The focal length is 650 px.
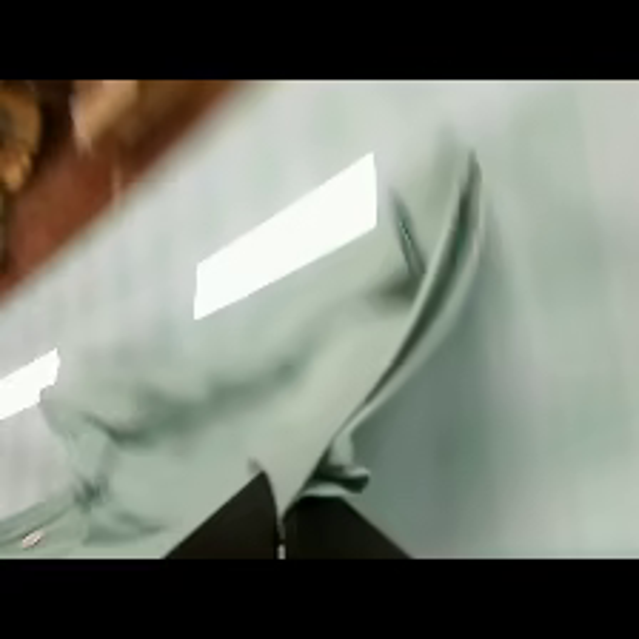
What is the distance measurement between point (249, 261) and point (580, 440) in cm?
28.9

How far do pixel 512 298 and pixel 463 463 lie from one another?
10.3 cm

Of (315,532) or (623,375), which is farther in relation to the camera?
(623,375)

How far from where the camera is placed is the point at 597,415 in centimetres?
34.8

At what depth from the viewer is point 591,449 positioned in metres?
0.346

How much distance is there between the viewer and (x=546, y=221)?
14.99 inches

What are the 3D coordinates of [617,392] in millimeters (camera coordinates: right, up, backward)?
(178, -19, -343)

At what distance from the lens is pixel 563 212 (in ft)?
1.229

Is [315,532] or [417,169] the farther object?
[417,169]

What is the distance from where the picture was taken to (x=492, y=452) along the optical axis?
1.246ft

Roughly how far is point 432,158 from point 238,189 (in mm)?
194

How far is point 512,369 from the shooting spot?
381 millimetres

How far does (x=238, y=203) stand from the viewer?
57.0cm

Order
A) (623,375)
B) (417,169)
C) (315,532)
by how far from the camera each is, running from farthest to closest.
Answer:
1. (417,169)
2. (623,375)
3. (315,532)

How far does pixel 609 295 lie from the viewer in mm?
352

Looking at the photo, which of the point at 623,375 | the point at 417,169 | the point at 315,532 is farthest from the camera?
the point at 417,169

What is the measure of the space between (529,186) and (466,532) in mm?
207

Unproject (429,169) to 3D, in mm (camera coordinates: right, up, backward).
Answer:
(102, 125, -439)

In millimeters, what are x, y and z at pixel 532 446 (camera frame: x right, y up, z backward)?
(143, -50, -366)

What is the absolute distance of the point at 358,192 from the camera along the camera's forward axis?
18.81 inches

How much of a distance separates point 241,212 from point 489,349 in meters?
0.263

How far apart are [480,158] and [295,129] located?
0.595ft

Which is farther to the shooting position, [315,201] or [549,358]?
[315,201]
